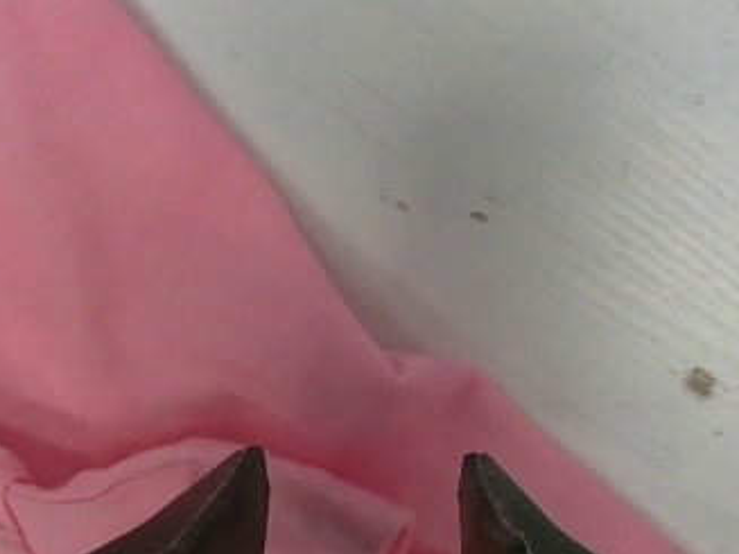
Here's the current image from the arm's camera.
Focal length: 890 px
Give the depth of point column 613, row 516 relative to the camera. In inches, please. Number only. 7.0
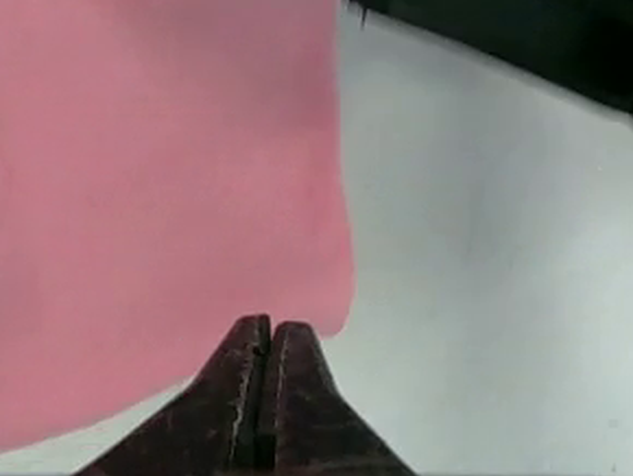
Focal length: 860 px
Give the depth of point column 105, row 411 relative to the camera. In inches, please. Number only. 10.9
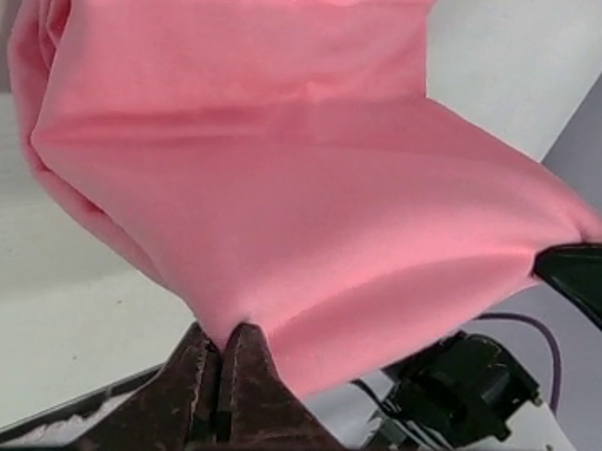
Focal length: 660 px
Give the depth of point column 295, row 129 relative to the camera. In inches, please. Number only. 10.0
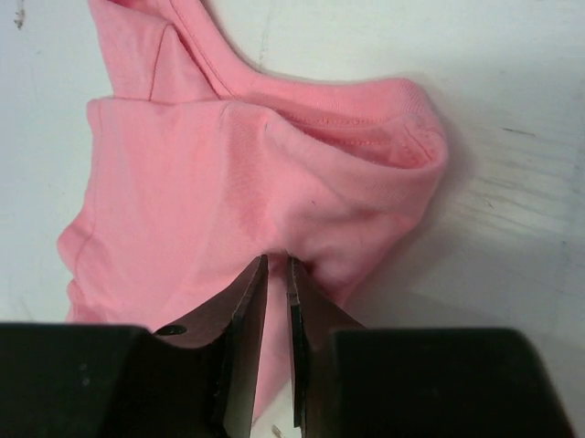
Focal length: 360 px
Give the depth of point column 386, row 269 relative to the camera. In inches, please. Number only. 5.0
